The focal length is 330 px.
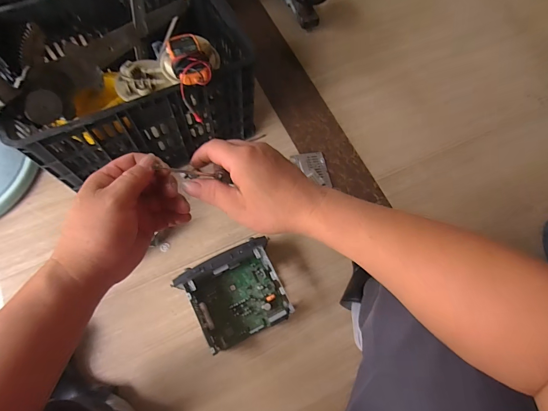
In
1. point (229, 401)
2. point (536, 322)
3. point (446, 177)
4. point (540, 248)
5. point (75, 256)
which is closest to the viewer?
point (536, 322)

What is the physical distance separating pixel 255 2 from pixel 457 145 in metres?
0.788

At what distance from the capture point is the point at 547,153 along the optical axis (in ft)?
3.129

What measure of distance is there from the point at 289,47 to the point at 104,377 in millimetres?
1017

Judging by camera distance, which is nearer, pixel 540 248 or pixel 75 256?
pixel 75 256

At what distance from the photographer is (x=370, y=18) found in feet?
3.650

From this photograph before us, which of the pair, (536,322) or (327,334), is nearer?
(536,322)

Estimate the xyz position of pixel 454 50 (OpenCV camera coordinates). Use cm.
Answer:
(57.7, -49.7, 105.3)

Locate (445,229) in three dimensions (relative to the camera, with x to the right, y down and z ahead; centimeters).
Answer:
(14.1, 1.9, 27.1)

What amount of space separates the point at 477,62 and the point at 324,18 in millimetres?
512

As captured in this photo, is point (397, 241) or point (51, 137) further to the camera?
point (51, 137)

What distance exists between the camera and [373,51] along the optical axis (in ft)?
3.490

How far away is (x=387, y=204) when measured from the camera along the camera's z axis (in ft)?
2.898

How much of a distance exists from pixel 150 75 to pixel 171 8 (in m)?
0.226

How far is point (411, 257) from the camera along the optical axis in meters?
0.260

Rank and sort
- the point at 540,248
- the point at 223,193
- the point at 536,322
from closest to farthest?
the point at 536,322
the point at 223,193
the point at 540,248

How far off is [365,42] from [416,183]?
1.675 feet

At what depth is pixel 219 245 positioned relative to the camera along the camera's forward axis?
2.619ft

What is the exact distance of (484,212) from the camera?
3.056 ft

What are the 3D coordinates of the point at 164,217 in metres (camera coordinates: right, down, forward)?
(-0.116, 0.013, 0.349)

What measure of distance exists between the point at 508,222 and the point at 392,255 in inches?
32.44

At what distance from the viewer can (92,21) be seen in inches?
31.02

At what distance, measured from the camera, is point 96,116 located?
1.967 ft
